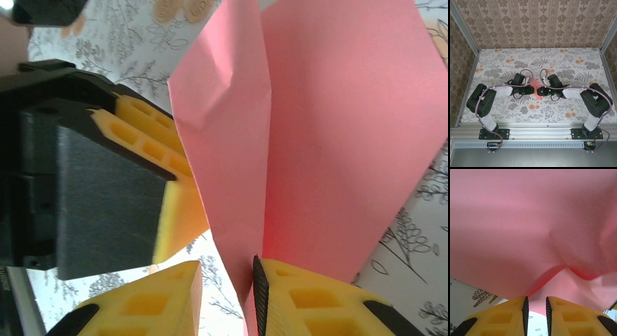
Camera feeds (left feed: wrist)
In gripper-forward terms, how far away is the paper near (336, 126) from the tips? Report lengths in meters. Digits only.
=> 0.047
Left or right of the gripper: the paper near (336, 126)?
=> right
